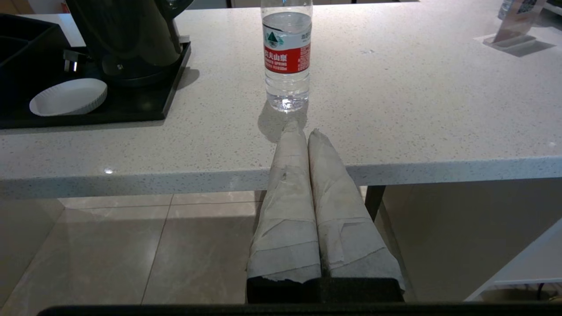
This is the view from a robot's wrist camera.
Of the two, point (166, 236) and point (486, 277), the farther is point (166, 236).
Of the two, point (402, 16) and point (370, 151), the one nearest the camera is point (370, 151).
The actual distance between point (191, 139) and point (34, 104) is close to 23 cm.
